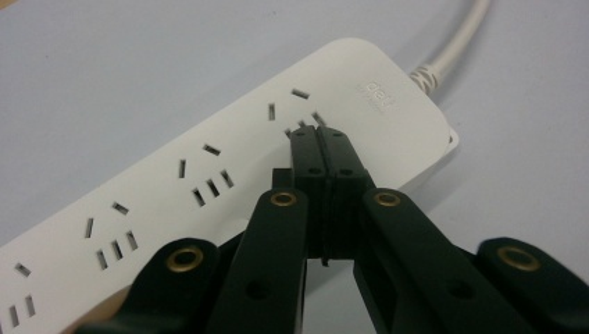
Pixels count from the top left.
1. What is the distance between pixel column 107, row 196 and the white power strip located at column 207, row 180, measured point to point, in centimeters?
4.1 cm.
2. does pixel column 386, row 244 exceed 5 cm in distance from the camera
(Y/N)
Y.
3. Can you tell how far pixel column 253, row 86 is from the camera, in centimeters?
16.5 cm.
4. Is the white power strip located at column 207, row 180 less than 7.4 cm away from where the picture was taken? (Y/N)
N.
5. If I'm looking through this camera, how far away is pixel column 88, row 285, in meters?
0.106 m.
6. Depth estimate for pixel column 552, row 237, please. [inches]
4.8 in.
